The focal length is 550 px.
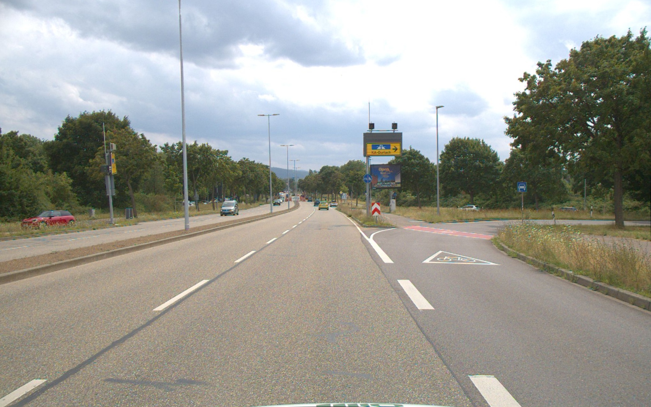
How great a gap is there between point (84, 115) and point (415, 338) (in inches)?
2770

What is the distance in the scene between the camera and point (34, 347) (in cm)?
569

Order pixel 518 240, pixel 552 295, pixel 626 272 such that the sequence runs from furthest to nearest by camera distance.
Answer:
1. pixel 518 240
2. pixel 626 272
3. pixel 552 295

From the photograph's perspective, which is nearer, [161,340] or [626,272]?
[161,340]

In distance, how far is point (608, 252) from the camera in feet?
34.5

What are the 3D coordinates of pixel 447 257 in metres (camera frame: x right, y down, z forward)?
(3.21, 1.52, 15.13)

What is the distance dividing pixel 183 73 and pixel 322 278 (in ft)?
55.5

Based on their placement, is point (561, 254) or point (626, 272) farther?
point (561, 254)

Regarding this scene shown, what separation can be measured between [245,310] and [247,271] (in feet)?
13.5

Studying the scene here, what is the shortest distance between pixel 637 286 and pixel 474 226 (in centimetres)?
2829

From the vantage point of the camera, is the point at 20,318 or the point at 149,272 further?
the point at 149,272

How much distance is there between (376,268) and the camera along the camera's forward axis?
492 inches

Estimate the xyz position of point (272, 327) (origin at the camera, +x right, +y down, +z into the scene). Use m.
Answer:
(-0.70, 1.45, 6.53)

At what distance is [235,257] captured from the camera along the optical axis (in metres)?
14.7

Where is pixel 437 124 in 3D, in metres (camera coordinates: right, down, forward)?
(8.61, -5.82, 44.08)

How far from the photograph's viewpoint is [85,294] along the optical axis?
8.92 meters

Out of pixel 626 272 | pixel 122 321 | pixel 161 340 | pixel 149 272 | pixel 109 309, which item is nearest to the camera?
pixel 161 340

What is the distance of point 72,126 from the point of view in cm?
6453

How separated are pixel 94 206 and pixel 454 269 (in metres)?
59.3

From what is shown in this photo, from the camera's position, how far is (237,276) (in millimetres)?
11082

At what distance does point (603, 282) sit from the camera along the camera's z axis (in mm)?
9926

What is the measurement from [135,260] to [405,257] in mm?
7111

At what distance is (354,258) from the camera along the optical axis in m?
14.7
